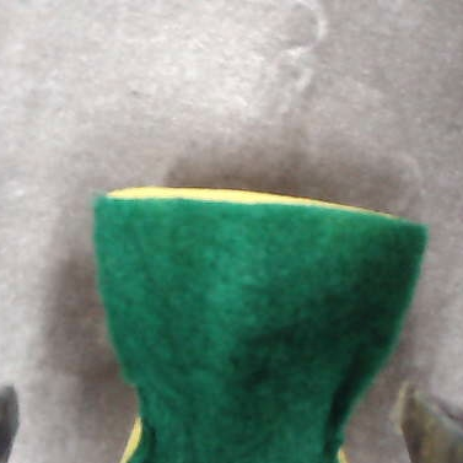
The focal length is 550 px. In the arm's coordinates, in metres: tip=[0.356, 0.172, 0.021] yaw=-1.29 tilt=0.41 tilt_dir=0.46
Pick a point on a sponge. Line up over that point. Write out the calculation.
Sponge: pixel (256, 307)
Where the gripper would land: (211, 400)
Offset right in the image ≈ 0.010 m
Offset up in the image ≈ 0.022 m
Image right, in the arm's axes = (cos(yaw), sin(yaw)) = (cos(-1.29), sin(-1.29)) = (0.277, -0.961)
Image up, in the arm's axes = (-sin(yaw), cos(yaw)) = (0.961, 0.277)
Move = offset right × image right + offset up × image up = 0.010 × (0.277, -0.961) + 0.022 × (0.961, 0.277) = (0.024, -0.004) m
Target = tip + move = (0.356, 0.172) + (0.024, -0.004) = (0.380, 0.168) m
Distance to move = √(0.024² + (-0.004)²) = 0.024 m
Lined up before the move (within 0.02 m)? 0.024 ≥ 0.02, so no
